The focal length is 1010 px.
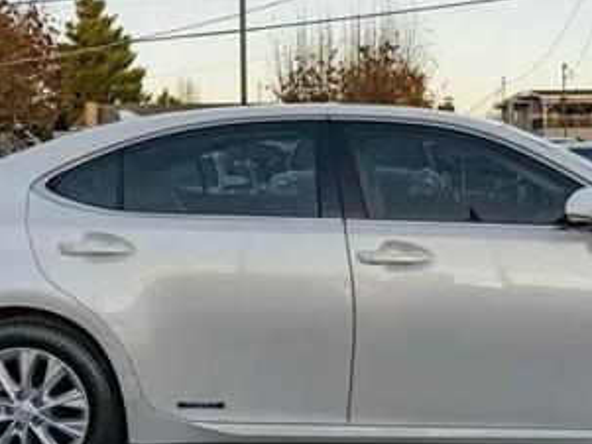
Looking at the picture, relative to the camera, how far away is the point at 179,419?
4.00 meters

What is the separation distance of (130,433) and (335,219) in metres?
1.17

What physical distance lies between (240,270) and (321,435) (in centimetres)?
72

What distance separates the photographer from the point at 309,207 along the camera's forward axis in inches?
157

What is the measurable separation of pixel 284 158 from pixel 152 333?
859 millimetres

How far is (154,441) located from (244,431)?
369 millimetres

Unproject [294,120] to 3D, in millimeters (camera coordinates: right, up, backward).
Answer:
(-5, 412, -4138)

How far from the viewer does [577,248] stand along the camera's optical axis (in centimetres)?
378

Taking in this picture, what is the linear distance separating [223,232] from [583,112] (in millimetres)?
55110

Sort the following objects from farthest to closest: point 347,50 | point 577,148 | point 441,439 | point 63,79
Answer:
1. point 63,79
2. point 347,50
3. point 577,148
4. point 441,439

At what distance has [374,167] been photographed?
403 centimetres

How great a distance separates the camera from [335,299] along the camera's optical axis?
12.6ft

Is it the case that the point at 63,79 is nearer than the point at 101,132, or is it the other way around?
the point at 101,132

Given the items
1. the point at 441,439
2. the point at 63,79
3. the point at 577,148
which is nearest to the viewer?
the point at 441,439

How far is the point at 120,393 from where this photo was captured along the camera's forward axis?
4031 mm

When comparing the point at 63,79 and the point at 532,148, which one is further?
the point at 63,79

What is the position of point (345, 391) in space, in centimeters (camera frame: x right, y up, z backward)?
(19, -66, -389)

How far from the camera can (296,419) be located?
12.9 ft

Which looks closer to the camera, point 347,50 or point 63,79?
point 347,50

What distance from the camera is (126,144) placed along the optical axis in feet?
13.7

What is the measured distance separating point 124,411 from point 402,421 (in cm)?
109

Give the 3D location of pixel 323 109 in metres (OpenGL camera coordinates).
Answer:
(0.12, 0.47, -4.20)

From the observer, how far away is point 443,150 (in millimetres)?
4013
